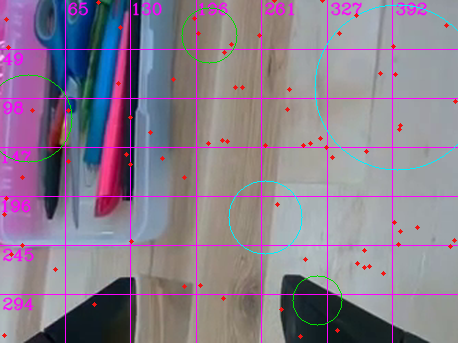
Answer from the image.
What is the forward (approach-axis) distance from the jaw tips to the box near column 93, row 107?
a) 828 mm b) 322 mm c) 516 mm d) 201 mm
d
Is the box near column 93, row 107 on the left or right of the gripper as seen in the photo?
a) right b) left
b
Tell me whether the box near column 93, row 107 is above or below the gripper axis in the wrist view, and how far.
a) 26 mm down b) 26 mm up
b
